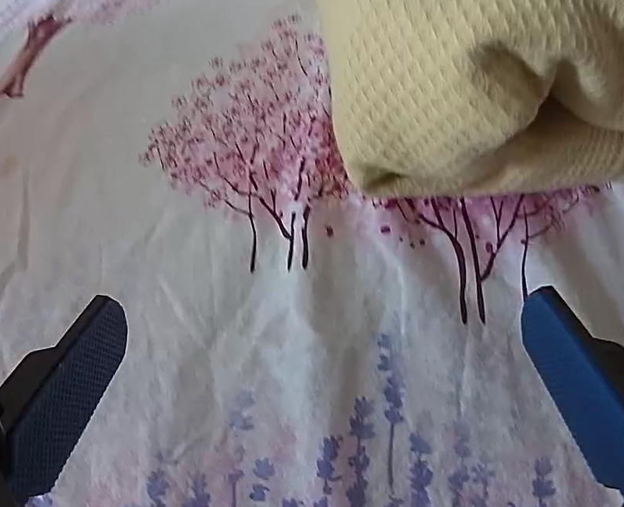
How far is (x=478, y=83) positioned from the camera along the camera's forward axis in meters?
0.121

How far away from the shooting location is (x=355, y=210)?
212 mm

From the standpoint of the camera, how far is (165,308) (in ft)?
0.634

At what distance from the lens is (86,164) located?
233mm

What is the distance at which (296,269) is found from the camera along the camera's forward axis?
20.0 centimetres

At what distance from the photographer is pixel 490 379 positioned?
172 millimetres

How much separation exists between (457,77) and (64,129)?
22.4cm

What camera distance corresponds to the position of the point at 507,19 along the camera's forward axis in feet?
0.367

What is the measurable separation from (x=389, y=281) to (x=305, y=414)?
0.064 metres

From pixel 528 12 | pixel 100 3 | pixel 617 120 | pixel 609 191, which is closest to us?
pixel 528 12

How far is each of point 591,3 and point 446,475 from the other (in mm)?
165

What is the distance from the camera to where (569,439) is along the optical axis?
15.7cm

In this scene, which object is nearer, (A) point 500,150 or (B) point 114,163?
(A) point 500,150

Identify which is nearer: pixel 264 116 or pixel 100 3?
pixel 264 116

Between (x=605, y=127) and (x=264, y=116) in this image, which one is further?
(x=264, y=116)

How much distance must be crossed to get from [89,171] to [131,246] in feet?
0.185

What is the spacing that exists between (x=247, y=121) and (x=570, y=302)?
0.181 metres

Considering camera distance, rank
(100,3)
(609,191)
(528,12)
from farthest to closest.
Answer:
(100,3)
(609,191)
(528,12)

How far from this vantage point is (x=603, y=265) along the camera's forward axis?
0.190m

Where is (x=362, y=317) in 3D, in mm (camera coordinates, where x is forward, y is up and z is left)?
(188, -26, -20)

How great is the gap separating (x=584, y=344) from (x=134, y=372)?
0.521 ft

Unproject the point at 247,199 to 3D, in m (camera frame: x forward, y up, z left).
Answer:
(0.218, 0.025, 0.030)

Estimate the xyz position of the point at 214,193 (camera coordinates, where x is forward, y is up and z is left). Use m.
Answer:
(0.221, 0.028, 0.046)
